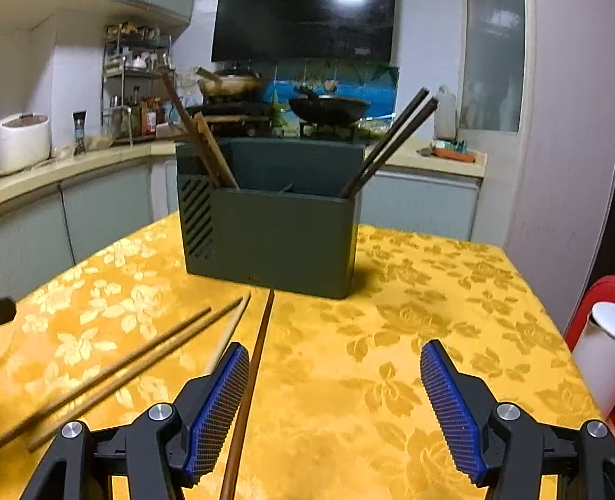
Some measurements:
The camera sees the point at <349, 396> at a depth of 22.5 centimetres.
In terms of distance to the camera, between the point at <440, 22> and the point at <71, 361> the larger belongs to the point at <440, 22>.
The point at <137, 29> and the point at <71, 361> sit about 158.5 centimetres from each other.
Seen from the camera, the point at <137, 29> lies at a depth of 113.5 centimetres.
